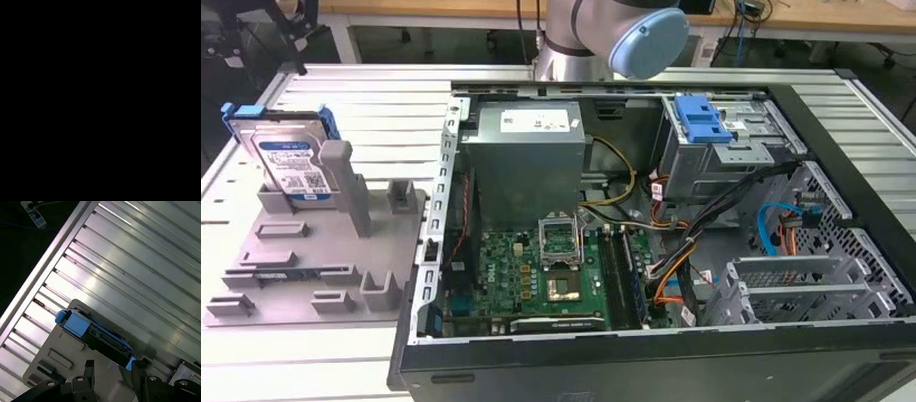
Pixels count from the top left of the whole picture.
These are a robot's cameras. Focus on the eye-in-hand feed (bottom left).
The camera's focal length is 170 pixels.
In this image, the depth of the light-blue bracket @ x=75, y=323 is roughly 21 centimeters.
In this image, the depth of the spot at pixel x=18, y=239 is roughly 120 centimeters.
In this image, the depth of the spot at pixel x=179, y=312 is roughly 37 centimeters.
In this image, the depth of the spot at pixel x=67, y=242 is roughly 37 centimeters.
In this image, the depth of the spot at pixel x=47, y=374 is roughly 33 centimeters.
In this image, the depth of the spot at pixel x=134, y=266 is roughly 38 centimeters.
